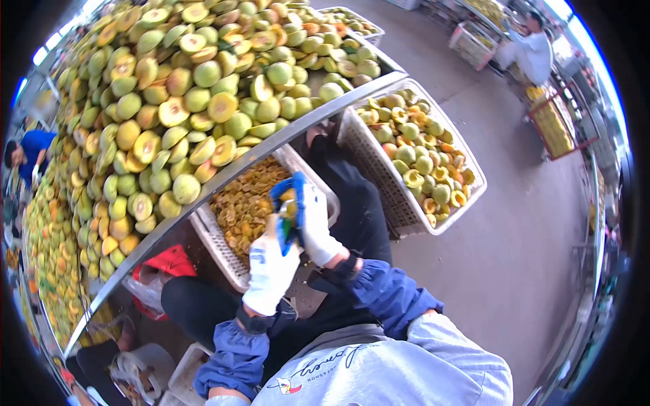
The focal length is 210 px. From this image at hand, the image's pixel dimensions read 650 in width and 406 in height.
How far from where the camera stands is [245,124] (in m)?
0.38

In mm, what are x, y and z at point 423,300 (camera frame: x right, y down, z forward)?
(176, 158, 287)

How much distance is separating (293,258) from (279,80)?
1.205 ft

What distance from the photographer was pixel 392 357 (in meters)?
0.21

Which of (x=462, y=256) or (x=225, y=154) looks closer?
(x=225, y=154)

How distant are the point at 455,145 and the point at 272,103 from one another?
0.68 m

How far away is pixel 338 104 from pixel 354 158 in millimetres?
373

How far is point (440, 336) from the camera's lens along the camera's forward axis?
0.21m

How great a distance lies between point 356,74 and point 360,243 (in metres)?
0.43

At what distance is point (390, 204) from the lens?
0.72 metres

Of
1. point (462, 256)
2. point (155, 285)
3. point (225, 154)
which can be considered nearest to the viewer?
point (225, 154)

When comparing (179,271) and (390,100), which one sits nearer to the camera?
(179,271)

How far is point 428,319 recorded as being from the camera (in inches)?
10.17

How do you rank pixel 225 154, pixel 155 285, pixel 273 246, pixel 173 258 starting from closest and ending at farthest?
pixel 273 246, pixel 225 154, pixel 155 285, pixel 173 258

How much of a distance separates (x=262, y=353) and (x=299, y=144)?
0.78 m

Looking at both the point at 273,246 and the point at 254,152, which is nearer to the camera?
the point at 273,246

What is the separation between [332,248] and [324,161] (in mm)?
373

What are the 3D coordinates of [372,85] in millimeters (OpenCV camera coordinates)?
(133, -292, 436)

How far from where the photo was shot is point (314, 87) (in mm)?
519

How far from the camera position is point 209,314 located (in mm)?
419

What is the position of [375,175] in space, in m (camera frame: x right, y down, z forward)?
(0.206, -0.104, 0.717)

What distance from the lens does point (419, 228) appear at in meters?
0.62

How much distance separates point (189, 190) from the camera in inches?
12.93
